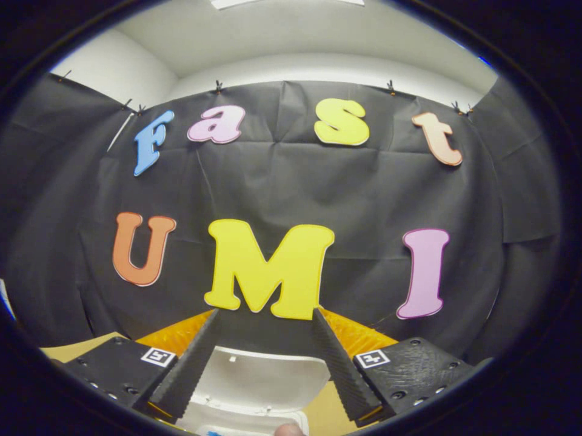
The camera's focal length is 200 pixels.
(1) Pixel (355, 350) vs pixel (229, 228): is the first one farther from the camera?
Solution: nope
(2) In this picture, how far from the camera is pixel (297, 195)?
Solution: 54.6 cm
(3) What depth does the camera see pixel (424, 237) at?
Solution: 45.6 cm
(4) distance camera pixel (298, 173)
Solution: 56.3 cm
(5) How much is the distance from pixel (327, 169) to pixel (424, 237)?
Solution: 36.7 cm
(6) Say how far pixel (297, 195) is from pixel (229, 228).
Solution: 22.4 cm
(7) Distance between pixel (355, 350) and pixel (177, 229) please
Solution: 61.8 cm
